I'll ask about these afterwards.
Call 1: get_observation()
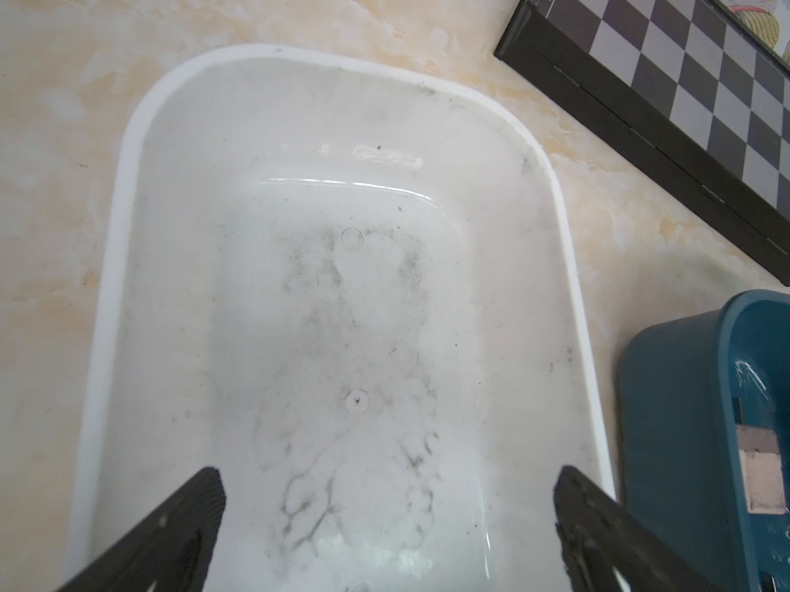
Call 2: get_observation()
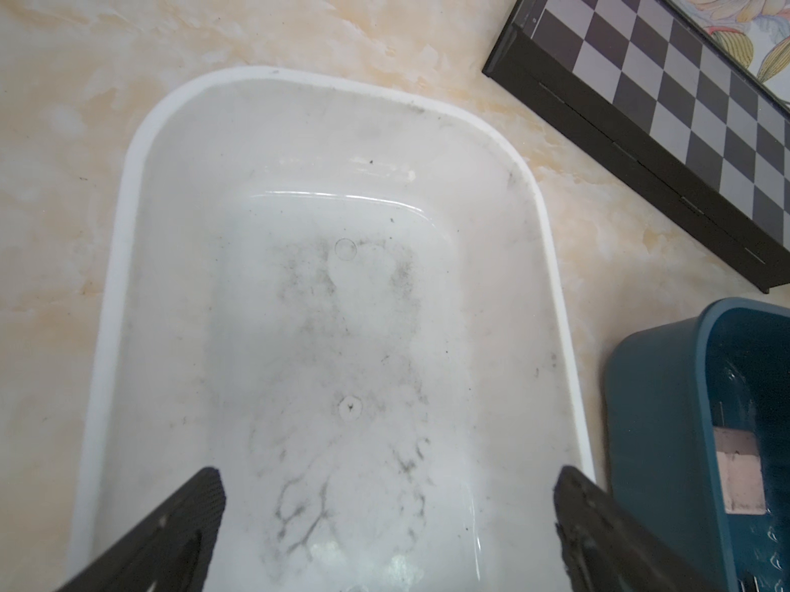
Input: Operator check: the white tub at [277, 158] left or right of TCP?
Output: Left, judging by the image.
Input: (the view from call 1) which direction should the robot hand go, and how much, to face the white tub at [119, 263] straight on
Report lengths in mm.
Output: Go 75 mm to the left and 53 mm up.
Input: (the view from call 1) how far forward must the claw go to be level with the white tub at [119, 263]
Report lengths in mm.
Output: 26 mm forward.
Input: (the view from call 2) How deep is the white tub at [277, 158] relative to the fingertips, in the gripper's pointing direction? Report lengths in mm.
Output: Roughly 117 mm.
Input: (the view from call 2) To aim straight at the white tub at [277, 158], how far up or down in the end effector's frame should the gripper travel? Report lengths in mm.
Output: Looks like 69 mm up.
